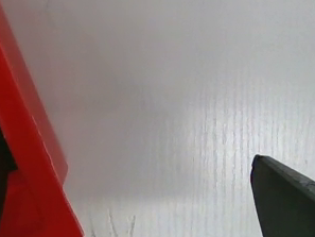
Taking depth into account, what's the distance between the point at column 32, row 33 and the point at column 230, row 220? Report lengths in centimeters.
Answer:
~14.1 centimeters
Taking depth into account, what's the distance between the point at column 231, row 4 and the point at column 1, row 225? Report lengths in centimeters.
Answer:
~14.7 centimeters
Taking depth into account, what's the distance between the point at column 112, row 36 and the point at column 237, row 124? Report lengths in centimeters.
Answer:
~7.8 centimeters
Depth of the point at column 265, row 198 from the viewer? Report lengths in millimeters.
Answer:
~138 millimeters
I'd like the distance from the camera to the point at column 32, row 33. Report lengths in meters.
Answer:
~0.200 meters
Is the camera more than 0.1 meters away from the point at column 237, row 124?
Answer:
yes
